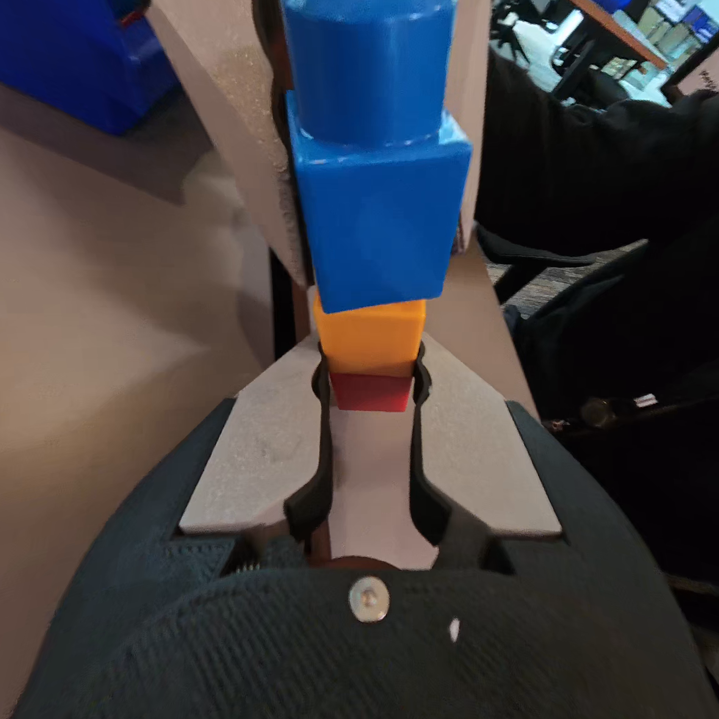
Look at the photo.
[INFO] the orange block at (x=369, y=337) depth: 4.0 inches.
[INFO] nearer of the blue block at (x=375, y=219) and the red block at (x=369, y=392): The blue block.
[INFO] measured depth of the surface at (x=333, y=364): 4.6 inches.
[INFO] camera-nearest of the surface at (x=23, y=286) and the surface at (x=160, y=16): The surface at (x=160, y=16).
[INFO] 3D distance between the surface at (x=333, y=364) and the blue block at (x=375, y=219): 2.3 inches.
